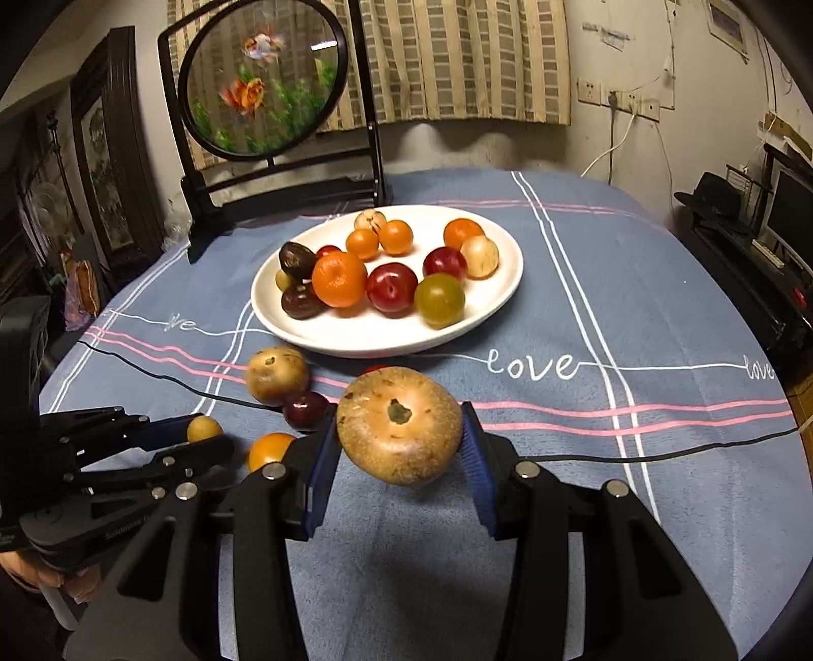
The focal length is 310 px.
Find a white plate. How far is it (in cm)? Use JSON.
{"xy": [360, 331], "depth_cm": 24.9}
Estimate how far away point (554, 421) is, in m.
0.17
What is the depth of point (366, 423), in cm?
10.1
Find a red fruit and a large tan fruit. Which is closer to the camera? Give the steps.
Red fruit: at (391, 283), depth ≈ 23.7 cm
Large tan fruit: at (399, 425), depth ≈ 10.0 cm
Comparison: 10.0 < 23.7
Closer to the camera: large tan fruit
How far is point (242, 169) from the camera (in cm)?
105.6
